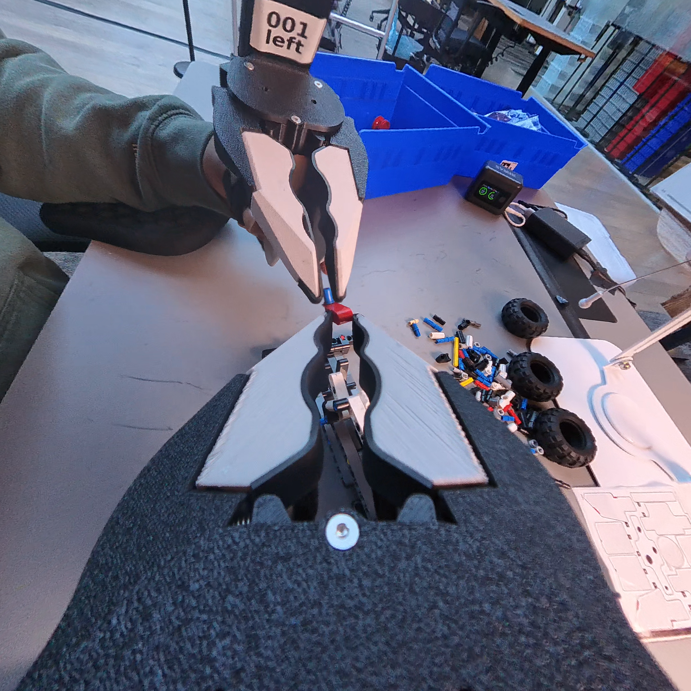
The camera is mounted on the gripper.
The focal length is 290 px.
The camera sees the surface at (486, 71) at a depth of 4035 millimeters.
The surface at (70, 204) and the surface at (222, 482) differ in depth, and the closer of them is the surface at (222, 482).
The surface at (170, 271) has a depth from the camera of 284 millimeters.
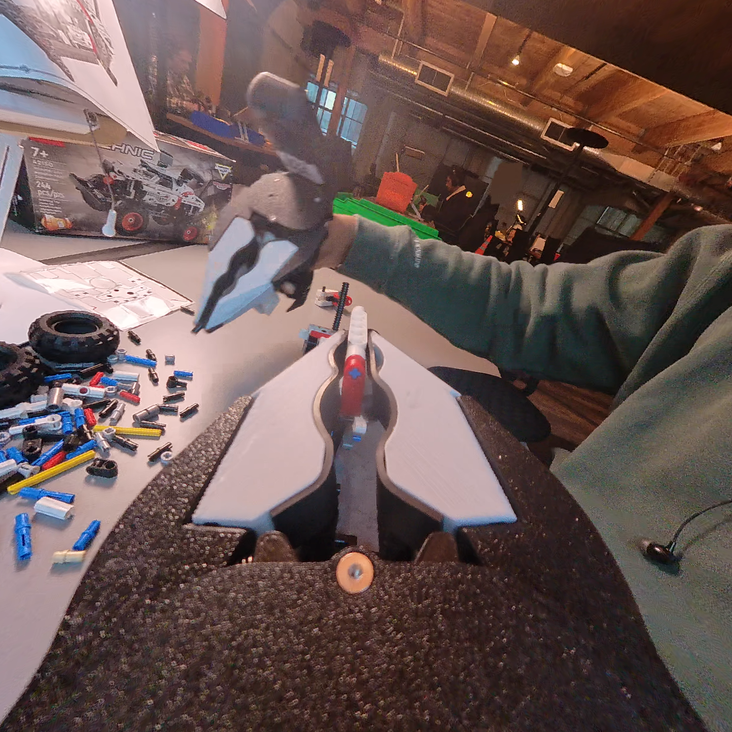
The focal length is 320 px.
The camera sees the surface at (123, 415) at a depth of 240 millimeters.
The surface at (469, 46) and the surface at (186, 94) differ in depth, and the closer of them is the surface at (186, 94).
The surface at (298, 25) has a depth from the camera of 4255 millimeters.
